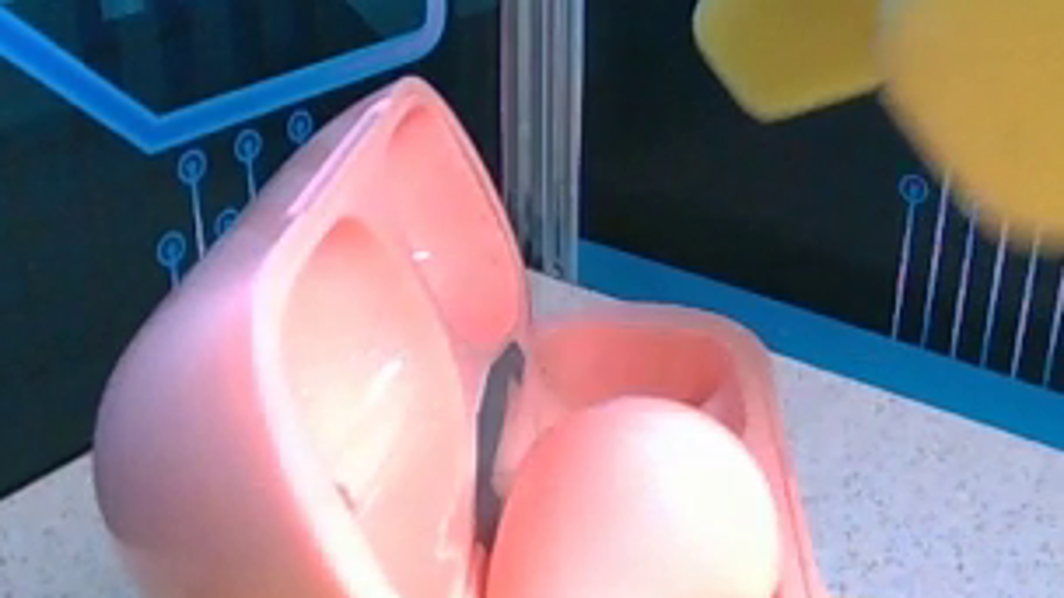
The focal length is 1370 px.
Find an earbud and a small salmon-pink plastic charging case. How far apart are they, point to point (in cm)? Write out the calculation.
Earbud: pixel (635, 547), depth: about 6.9 cm
Small salmon-pink plastic charging case: pixel (285, 431), depth: about 5.8 cm
Gap in the image plane: about 1.7 cm
Depth gap = 6.9 - 5.8 = 1.1 cm
Straight-line distance = sqrt(gap in the image plane^2 + depth gap^2) = sqrt(1.7^2 + 1.1^2) = 2.0 cm
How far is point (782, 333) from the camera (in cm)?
81.6
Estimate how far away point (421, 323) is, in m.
0.083
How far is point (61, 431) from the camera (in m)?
0.658
